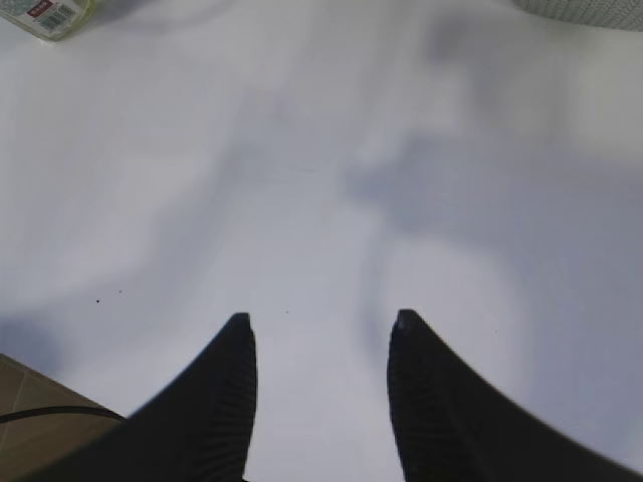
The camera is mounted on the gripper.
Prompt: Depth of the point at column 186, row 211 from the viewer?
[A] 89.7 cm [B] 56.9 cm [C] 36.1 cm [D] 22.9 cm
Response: [C]

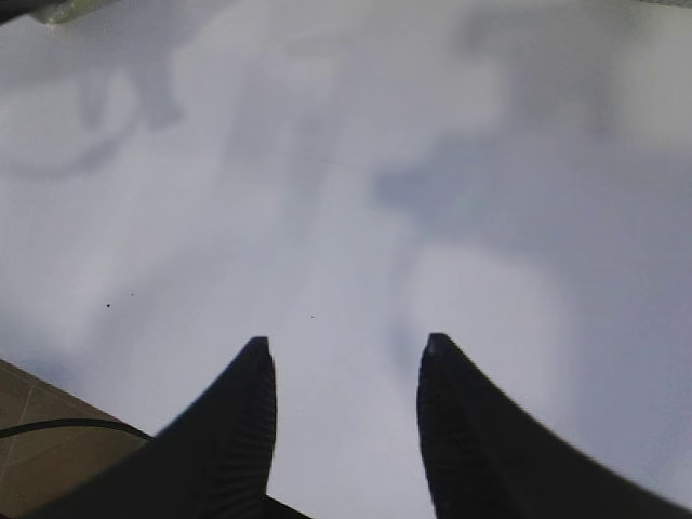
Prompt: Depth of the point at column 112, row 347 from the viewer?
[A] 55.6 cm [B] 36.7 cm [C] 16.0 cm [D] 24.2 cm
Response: [B]

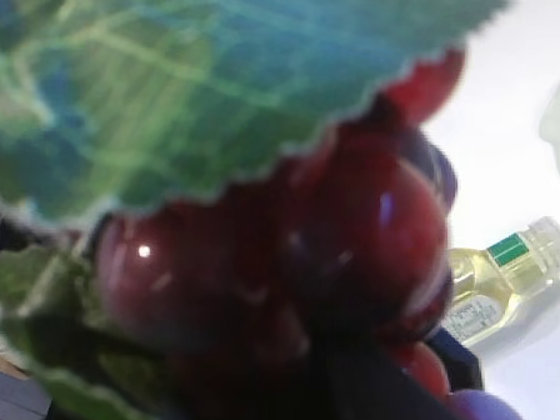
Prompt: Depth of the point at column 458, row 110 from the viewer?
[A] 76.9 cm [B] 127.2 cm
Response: [A]

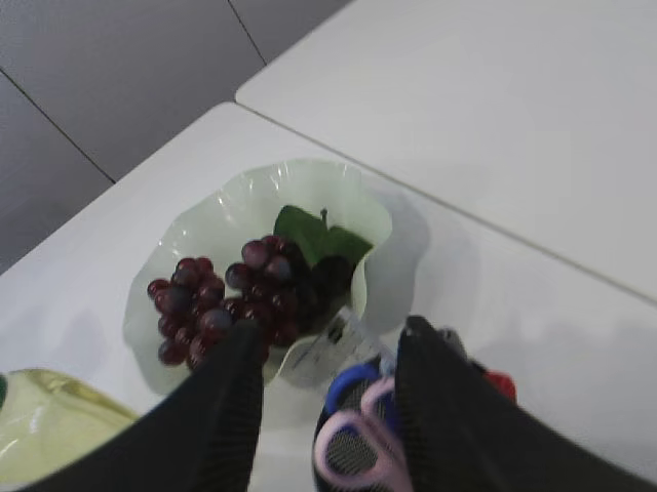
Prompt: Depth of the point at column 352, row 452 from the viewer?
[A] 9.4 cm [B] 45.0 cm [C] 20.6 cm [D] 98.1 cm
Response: [C]

